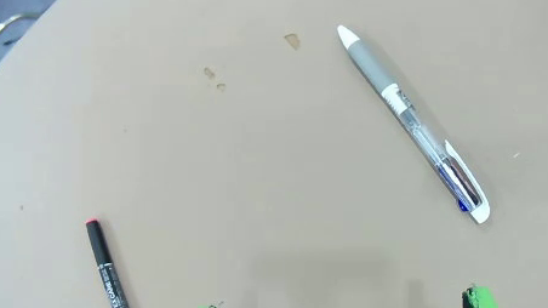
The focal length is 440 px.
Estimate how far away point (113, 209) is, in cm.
27.6
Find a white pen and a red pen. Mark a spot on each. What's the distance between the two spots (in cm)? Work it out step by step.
White pen: at (415, 125), depth ≈ 24.2 cm
Red pen: at (114, 292), depth ≈ 26.1 cm
Offset in the image plane ≈ 21.6 cm
Depth offset = 26.1 − 24.2 = 1.9 cm
Distance = √(offset in the image plane² + depth offset²) = √(21.6² + 1.9²) = 21.7 cm
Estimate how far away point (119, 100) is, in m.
0.284
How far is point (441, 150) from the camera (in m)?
0.239
